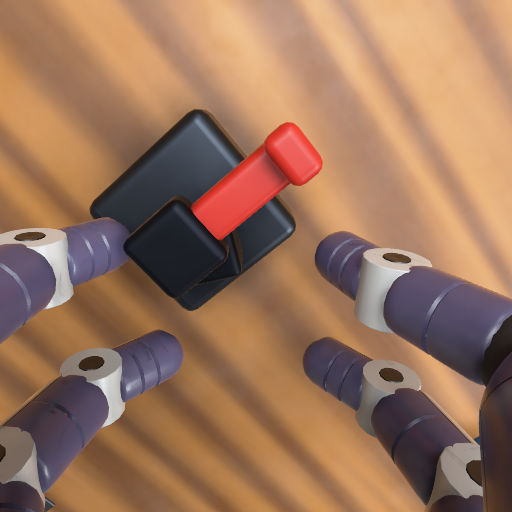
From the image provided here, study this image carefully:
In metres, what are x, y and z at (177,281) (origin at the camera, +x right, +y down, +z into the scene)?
(-0.035, 0.011, 0.177)

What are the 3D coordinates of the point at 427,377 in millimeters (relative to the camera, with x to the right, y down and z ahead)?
(131, 93, 303)

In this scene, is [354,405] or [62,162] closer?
[354,405]

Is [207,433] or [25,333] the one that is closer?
[25,333]

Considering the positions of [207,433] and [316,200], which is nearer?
[316,200]

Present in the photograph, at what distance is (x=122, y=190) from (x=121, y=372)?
0.098m

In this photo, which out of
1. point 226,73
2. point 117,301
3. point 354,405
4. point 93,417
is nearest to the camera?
point 93,417

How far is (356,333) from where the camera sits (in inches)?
11.41

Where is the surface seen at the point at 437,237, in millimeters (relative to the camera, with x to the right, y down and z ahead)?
(122, -12, 265)

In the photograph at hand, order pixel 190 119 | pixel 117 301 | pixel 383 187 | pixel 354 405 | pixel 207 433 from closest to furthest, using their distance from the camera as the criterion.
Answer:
pixel 354 405
pixel 190 119
pixel 383 187
pixel 117 301
pixel 207 433

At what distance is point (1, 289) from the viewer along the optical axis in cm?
12.1

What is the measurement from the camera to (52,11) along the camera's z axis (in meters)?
0.219

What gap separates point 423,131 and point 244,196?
0.140m

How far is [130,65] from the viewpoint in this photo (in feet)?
0.750

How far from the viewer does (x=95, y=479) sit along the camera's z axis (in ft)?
1.105

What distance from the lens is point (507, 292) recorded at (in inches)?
10.99

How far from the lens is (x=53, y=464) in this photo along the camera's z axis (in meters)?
0.138

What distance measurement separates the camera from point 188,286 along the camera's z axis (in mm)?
179

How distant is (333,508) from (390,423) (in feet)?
0.805

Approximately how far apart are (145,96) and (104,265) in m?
0.116

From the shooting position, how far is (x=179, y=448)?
0.326 m

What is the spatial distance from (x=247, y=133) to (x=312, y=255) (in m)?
0.090
